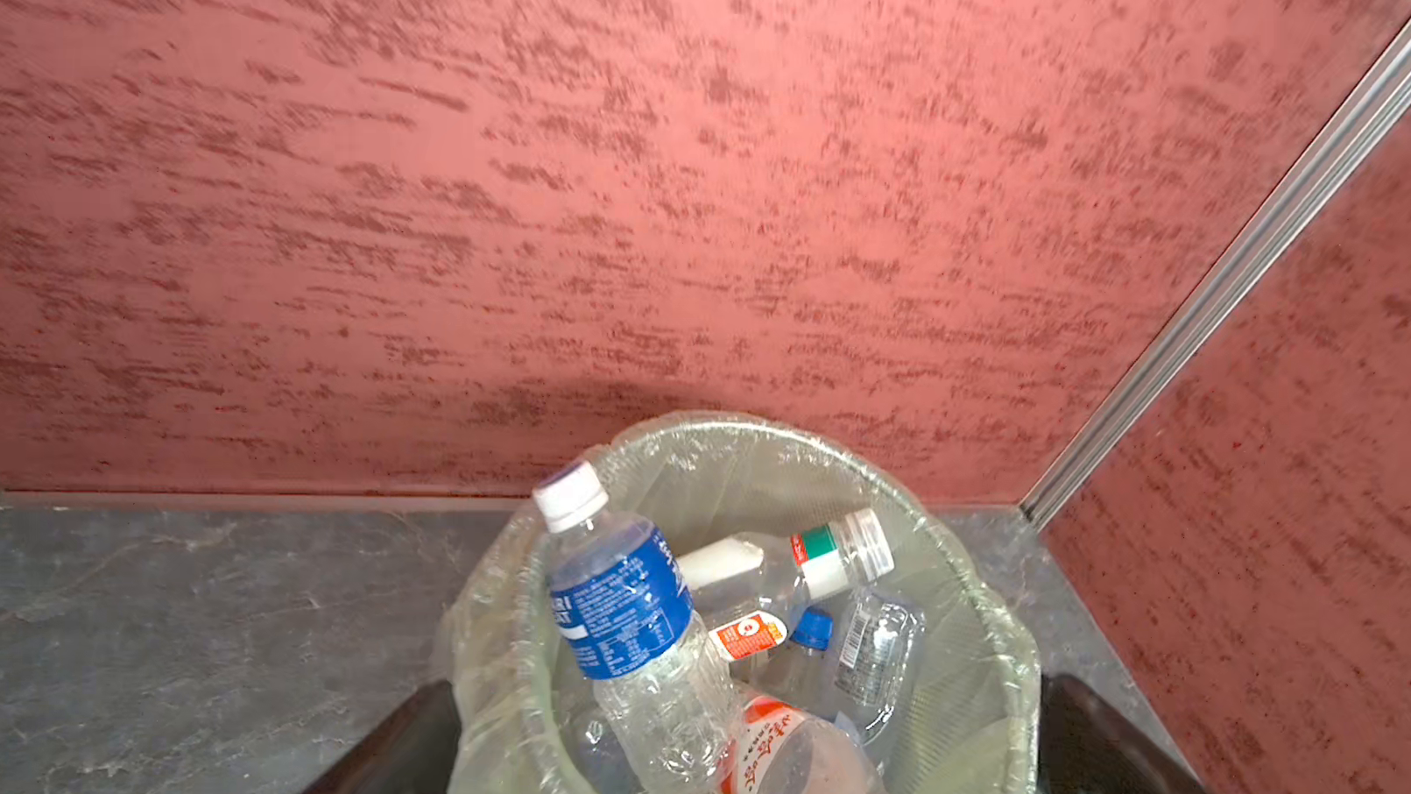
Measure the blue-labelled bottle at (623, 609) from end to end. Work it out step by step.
Real size: about 16.3 cm
Edges: (558, 473), (710, 789)
Size in the image = sqrt((710 - 558)^2 + (789 - 473)^2) = 351 px
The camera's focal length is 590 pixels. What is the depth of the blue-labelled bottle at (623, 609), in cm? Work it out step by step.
Depth = focal length * real size / size in the image = 590 * 16.3 / 351 = 27.4 cm
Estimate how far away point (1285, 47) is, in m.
0.53
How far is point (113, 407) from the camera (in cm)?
48.4
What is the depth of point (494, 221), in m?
0.45
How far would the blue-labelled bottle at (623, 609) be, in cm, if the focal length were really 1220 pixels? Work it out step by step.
Depth = focal length * real size / size in the image = 1220 * 16.3 / 351 = 56.7 cm
